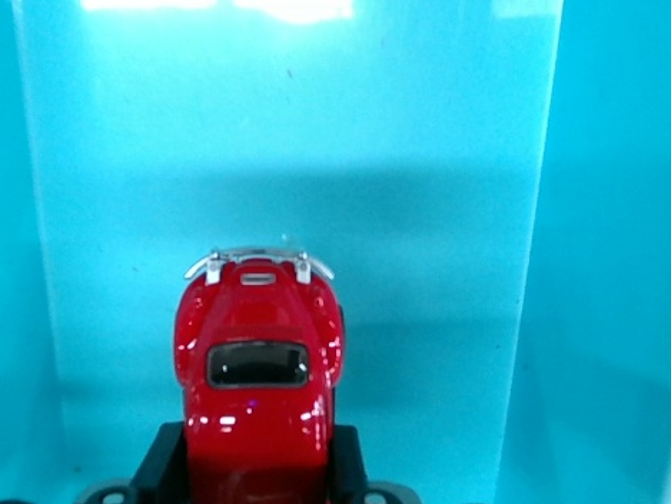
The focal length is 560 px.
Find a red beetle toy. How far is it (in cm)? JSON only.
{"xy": [258, 332], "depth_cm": 14.0}
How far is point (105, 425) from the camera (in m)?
0.267
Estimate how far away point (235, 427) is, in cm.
13.2
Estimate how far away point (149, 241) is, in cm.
24.5
